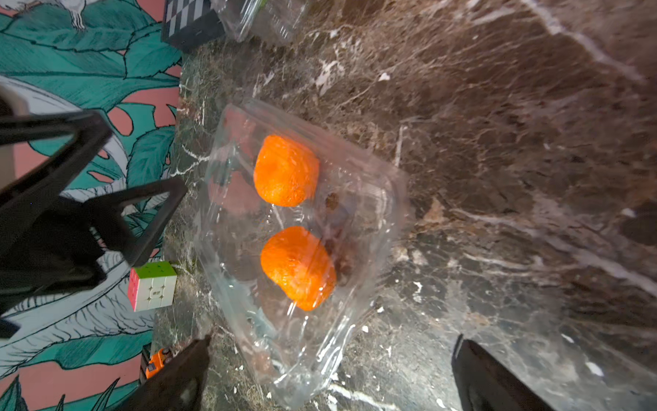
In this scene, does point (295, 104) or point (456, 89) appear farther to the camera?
point (295, 104)

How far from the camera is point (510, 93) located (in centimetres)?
13.5

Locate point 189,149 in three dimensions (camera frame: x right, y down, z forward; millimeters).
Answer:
(-242, -91, 431)

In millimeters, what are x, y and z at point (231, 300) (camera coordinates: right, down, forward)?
(-122, 112, 307)

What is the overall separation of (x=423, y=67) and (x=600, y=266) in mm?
139

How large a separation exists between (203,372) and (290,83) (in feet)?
0.804

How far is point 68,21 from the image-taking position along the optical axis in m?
0.409

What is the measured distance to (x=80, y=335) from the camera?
17.90 inches

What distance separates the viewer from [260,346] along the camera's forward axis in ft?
0.860

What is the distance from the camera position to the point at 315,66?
0.237 meters

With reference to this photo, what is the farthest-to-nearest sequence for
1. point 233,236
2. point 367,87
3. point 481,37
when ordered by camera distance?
point 233,236 → point 367,87 → point 481,37

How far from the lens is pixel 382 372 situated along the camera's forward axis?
0.170 meters

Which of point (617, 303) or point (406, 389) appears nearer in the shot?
point (617, 303)

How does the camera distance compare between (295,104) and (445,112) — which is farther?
(295,104)

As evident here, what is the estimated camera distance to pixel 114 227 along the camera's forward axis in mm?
205

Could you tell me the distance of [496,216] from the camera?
0.134 metres

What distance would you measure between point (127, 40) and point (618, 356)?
0.702 m

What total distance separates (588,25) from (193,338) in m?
0.493

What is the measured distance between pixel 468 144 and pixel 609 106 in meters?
0.056

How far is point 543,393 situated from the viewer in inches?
4.56

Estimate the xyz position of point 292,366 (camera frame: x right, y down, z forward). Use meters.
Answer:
(-0.034, 0.142, 0.229)

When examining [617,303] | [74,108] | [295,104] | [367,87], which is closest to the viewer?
[617,303]

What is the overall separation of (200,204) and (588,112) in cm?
42.5
